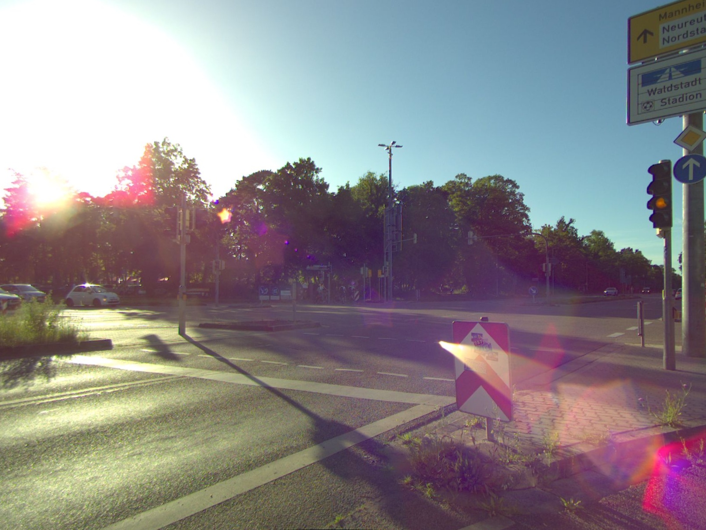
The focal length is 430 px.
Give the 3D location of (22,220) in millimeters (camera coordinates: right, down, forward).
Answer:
(-53027, -6867, 67410)

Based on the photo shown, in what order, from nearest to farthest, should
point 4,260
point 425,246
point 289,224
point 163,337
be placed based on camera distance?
point 163,337, point 289,224, point 425,246, point 4,260

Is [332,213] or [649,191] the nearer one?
[649,191]

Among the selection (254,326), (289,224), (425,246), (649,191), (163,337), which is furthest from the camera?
(425,246)

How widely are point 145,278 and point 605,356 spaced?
52.2 m

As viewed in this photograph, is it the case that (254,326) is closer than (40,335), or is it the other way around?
(40,335)

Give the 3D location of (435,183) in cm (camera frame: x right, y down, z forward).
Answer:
(1241, -1185, 6636)

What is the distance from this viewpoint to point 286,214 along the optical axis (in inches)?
2254

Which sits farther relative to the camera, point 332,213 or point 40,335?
point 332,213

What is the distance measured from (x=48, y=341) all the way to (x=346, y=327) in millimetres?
7224

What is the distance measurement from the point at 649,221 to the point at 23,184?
85336mm

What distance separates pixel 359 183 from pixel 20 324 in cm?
6303

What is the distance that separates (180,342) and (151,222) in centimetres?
4305

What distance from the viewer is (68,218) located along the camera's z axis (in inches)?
2574

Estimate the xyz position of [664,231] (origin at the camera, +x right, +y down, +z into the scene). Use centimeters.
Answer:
(543, -56, 786)

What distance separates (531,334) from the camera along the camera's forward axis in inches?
462

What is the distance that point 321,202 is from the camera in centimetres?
5698

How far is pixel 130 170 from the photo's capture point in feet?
152

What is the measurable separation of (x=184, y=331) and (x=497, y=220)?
68.8 meters

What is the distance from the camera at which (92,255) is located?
238 ft

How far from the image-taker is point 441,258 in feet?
224

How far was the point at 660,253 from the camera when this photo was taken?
25.6 ft

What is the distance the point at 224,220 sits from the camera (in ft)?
237
